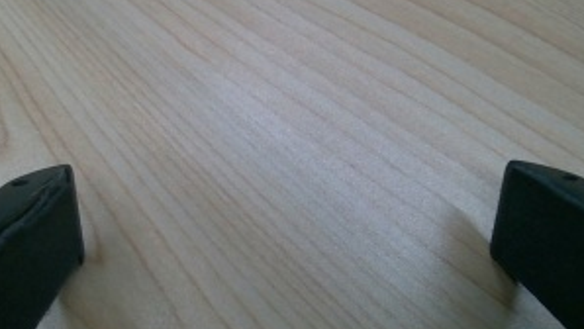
Query: Need depth of the wooden table near [277, 59] from the camera. Use a full sentence.
Result: Judging by eye, the wooden table near [277, 59] is 121 millimetres from the camera.
Query: Measure the straight-line distance from the wooden table near [277, 59] to the point at [567, 312]. Use a full sentence.
Result: The wooden table near [277, 59] and the point at [567, 312] sit about 86 millimetres from each other.
Query: camera to the point at [85, 326] distance pls
Use a full sentence.
Result: From the lens, the point at [85, 326] is about 87 millimetres away.
Query: Find the distance between the point at [392, 273] and the camera. Use a full sentence.
Result: The image puts the point at [392, 273] at a depth of 99 millimetres.
Query: Which lies at the greater depth: the point at [28, 259] or the point at [549, 143]? Use a full sentence.
Result: In this photo, of the point at [28, 259] and the point at [549, 143], the more distant one is the point at [549, 143].
Query: How far is the point at [567, 312] from where the picture was taken? Use a full sentence.
Result: From the viewpoint of this photo, the point at [567, 312] is 76 millimetres away.
